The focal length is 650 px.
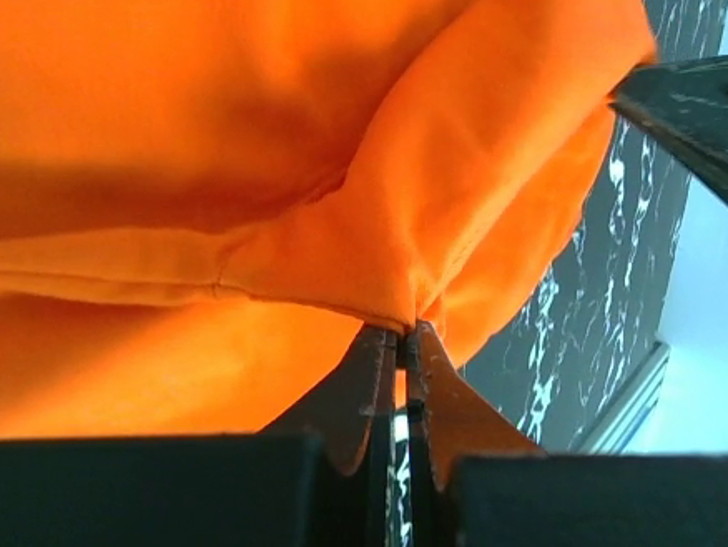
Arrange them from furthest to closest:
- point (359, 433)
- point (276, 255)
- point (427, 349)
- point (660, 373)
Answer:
point (660, 373) > point (276, 255) > point (427, 349) > point (359, 433)

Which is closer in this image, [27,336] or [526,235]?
[27,336]

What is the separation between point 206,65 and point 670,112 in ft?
0.515

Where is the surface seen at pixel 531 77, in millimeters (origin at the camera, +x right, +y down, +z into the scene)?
(50, -59, 189)

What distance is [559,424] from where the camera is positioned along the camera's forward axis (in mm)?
470

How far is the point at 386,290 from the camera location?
15.1 centimetres

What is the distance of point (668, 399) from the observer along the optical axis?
71.6 centimetres

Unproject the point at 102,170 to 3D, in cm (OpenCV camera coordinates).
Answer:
(-5.6, -2.2, 14.3)

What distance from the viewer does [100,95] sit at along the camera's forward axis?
0.137 m

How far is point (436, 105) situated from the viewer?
0.598 feet

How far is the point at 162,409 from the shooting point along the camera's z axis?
0.174 meters

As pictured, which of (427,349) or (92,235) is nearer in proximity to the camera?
(427,349)

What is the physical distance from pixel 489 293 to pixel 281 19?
0.431 ft

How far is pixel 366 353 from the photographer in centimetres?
11.5

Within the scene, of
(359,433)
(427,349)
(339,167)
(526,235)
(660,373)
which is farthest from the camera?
(660,373)

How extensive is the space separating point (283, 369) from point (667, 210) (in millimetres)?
420

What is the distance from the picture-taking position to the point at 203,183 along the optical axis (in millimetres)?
163

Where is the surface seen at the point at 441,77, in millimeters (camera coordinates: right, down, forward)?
(23, -58, 187)

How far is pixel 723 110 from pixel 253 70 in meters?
0.161

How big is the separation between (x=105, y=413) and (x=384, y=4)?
0.129 metres

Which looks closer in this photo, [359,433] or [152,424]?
[359,433]

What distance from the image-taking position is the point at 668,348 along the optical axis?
2.249 feet

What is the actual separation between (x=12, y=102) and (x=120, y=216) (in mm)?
34
